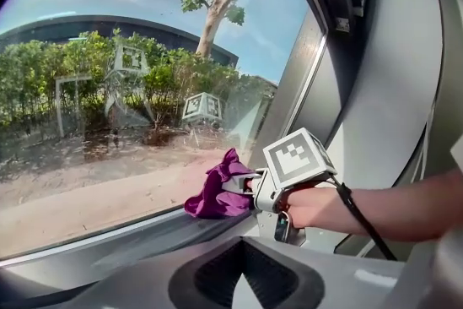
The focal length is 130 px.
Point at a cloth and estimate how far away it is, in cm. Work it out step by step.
Position in the image: (218, 196)
Endpoints: (206, 176), (241, 213)
Apparent size = sqrt((241 - 206)**2 + (213 - 176)**2) = 51 px
Real size ~ 10.3 cm
Depth = focal length * real size / apparent size = 130 * 10.3 / 51 = 26.3 cm
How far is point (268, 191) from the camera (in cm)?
16.7
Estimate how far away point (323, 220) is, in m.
0.147
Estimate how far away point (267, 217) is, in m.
0.185
